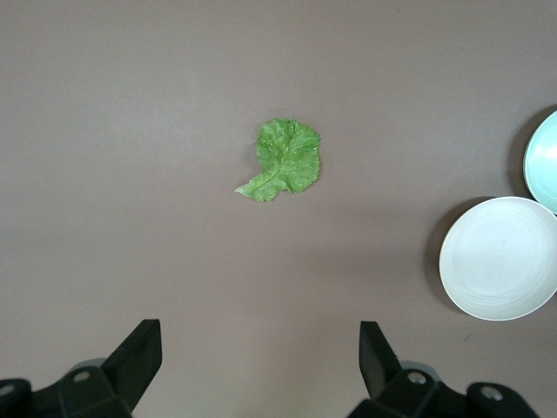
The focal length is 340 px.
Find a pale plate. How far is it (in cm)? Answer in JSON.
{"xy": [498, 257], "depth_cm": 60.3}
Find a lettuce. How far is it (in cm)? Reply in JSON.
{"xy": [287, 143], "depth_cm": 57.9}
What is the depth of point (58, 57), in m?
0.571
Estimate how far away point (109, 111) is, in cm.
58.4
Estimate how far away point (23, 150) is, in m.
0.596
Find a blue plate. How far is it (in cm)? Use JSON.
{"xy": [540, 158], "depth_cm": 57.8}
